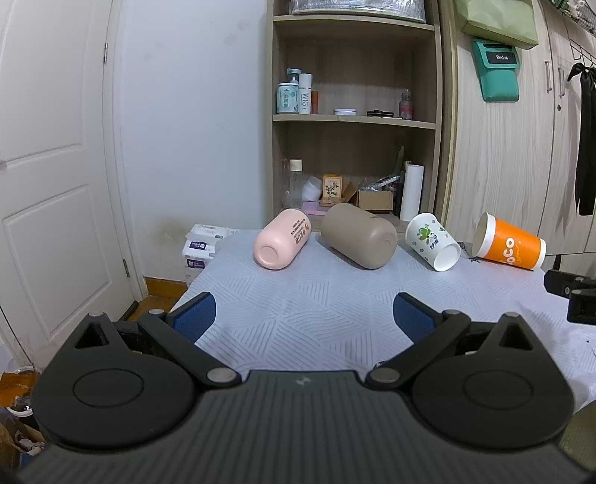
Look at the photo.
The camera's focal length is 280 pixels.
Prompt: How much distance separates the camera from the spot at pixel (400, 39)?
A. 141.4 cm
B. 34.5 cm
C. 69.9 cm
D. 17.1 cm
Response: C

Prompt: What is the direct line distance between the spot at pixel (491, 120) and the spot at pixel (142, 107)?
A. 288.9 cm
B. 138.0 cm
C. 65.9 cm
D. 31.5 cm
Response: B

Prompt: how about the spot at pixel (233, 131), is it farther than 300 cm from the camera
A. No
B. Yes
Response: A

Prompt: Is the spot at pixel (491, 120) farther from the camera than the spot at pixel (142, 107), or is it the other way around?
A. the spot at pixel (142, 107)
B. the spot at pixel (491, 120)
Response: A

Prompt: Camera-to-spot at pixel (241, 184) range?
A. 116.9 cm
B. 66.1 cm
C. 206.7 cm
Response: A

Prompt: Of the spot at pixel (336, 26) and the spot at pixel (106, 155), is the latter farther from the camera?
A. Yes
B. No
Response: A

